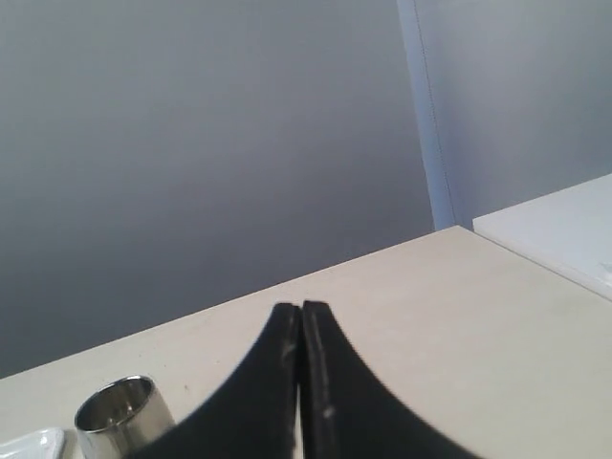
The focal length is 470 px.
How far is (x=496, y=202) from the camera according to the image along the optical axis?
962mm

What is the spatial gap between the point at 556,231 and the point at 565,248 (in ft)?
0.153

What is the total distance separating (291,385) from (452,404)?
0.374 meters

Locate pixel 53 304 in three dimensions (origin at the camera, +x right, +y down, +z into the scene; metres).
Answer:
(-0.466, 0.175, 0.881)

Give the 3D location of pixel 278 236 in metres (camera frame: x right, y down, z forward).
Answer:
(-0.052, 0.054, 0.948)

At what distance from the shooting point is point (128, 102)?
2.723ft

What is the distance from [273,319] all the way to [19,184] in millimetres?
869

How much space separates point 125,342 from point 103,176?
1.068ft

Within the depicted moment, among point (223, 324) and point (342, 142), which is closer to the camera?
point (223, 324)

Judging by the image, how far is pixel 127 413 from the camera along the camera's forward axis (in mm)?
432

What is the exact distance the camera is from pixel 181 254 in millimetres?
916

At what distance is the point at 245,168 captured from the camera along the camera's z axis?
90.2 centimetres

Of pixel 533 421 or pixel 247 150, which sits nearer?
pixel 533 421

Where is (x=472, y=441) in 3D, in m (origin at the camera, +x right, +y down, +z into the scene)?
(0.128, 0.177, 0.364)

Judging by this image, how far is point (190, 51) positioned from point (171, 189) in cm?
25.1

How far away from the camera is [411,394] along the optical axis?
1.403 ft

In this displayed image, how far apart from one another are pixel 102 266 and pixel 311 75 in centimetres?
52.9

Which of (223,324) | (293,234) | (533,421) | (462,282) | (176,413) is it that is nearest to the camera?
(533,421)

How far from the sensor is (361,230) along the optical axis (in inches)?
38.76

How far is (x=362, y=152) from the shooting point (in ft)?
3.092

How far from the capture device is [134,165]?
858 mm

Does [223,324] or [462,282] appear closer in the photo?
[462,282]

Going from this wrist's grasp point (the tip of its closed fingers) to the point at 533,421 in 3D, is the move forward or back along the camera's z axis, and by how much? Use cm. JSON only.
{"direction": "forward", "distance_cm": 24.7}

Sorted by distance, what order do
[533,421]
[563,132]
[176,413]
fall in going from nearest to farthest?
[533,421]
[176,413]
[563,132]

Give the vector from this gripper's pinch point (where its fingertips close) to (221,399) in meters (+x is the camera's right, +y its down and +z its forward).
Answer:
(-0.012, -0.002, -0.046)

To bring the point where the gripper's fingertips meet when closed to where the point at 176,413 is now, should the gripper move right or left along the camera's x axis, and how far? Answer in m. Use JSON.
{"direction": "left", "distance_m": 0.132}

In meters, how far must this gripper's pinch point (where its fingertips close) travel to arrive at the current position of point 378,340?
0.417
